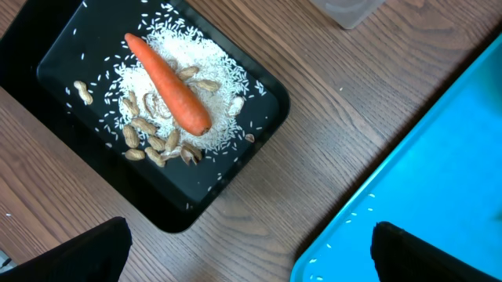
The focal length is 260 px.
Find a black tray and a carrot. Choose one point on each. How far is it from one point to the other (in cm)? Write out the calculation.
Black tray: pixel (42, 65), depth ≈ 28.8 cm
Carrot: pixel (190, 114), depth ≈ 23.7 cm
Gap across the image ≈ 19.3 cm
Depth gap = 28.8 - 23.7 = 5.1 cm
Straight-line distance = √(gap across the image² + depth gap²) = √(19.3² + 5.1²) = 20.0 cm
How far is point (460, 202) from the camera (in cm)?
25.5
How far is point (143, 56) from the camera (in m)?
0.25
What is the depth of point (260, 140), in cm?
26.9
